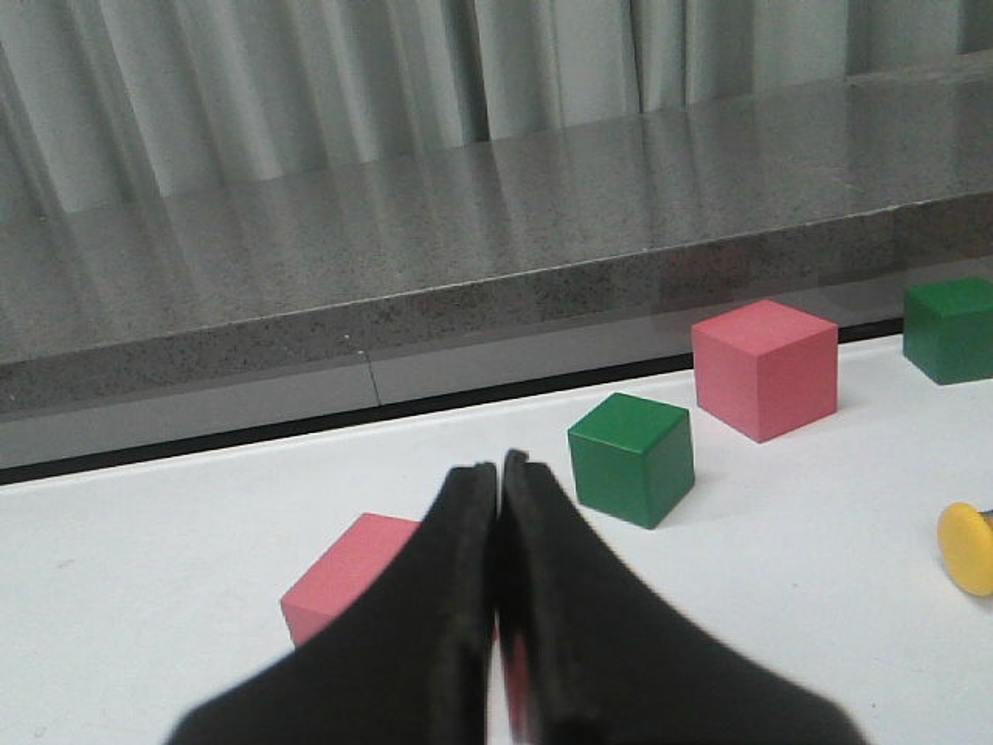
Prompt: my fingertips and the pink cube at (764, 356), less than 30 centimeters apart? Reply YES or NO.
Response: NO.

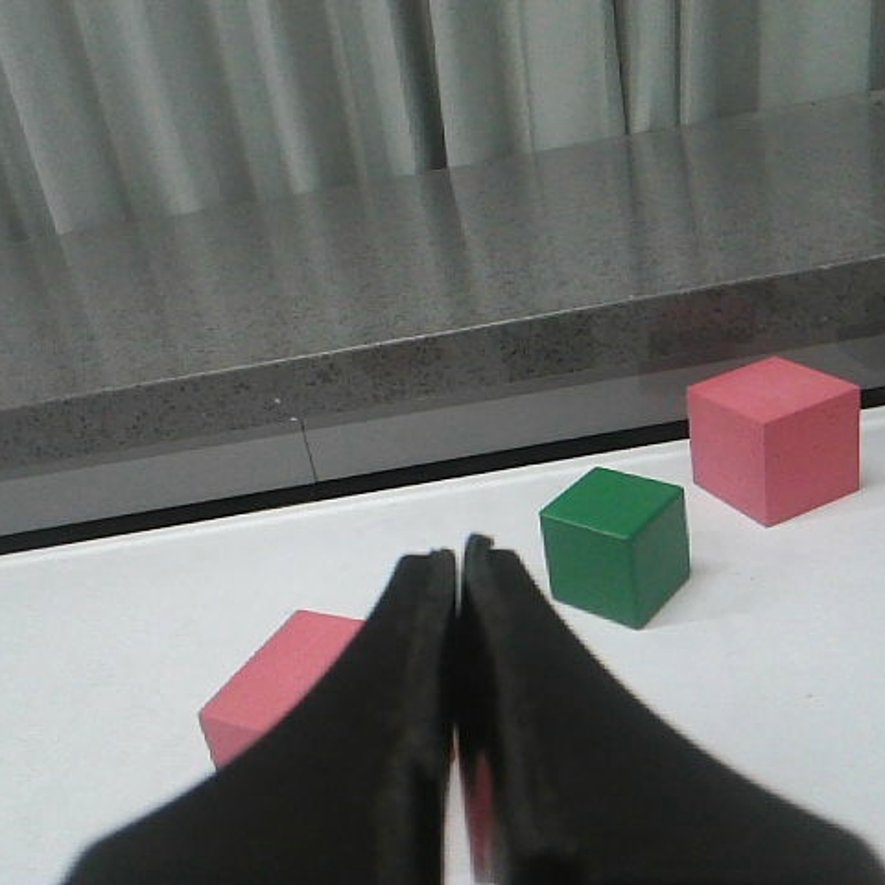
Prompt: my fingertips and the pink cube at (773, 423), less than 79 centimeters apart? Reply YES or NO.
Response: YES.

